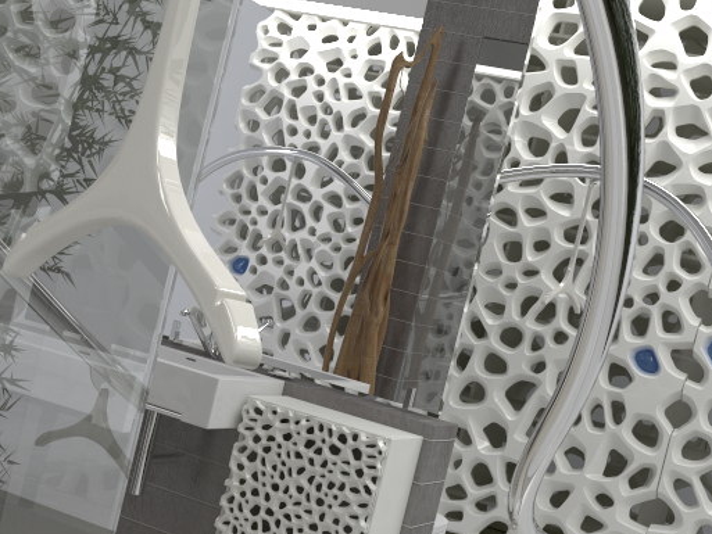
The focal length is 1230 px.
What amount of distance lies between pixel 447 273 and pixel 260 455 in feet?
2.64

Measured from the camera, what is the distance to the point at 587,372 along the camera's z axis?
2080 millimetres

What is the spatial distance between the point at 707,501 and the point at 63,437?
4.16 meters

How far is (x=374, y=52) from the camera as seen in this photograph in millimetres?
3995

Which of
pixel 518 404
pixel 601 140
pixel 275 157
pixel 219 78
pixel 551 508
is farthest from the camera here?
pixel 518 404

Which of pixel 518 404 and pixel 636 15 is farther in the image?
pixel 518 404

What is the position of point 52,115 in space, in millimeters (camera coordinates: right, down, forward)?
(-460, -228, 1908)

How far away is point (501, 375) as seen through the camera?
6.07 metres

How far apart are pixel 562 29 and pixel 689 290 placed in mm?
1572

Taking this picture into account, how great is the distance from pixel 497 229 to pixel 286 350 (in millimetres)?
2354

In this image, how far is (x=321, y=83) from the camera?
13.3ft

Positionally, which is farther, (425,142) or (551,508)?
(551,508)

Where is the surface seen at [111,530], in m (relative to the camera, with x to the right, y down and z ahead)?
(-0.45, 0.49, 2.28)

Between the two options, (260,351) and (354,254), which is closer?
(260,351)

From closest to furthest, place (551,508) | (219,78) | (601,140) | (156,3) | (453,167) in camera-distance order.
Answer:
(601,140), (156,3), (219,78), (453,167), (551,508)

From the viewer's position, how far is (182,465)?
399cm

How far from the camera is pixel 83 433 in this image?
7.03ft

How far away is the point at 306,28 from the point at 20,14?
2.36 meters

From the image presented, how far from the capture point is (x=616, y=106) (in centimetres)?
153

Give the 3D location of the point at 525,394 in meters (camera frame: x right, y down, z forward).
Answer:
(1.00, 0.75, 7.19)

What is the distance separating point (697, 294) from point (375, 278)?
2584 mm

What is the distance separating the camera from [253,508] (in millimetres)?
3784

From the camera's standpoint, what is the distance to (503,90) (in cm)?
379
